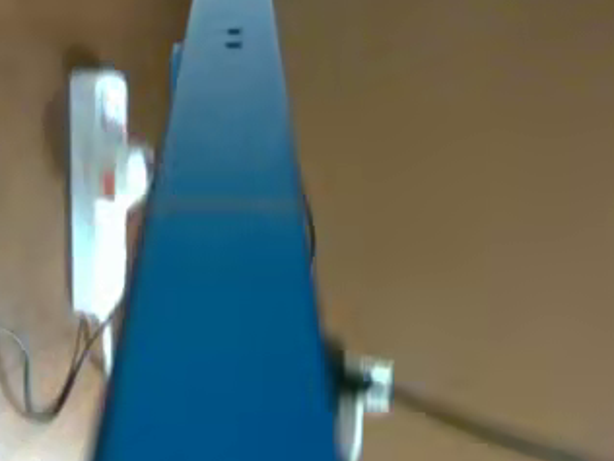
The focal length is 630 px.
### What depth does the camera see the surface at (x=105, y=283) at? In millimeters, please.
Approximately 546 mm.

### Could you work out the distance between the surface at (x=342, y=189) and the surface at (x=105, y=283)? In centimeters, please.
Approximately 42.7 cm.

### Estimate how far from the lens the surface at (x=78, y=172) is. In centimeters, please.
Approximately 50.6 cm.

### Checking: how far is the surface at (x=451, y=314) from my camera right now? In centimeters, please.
Approximately 89.7 cm.

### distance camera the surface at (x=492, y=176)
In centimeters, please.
Approximately 83.5 cm.

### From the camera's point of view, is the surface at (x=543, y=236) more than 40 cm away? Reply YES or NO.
YES.

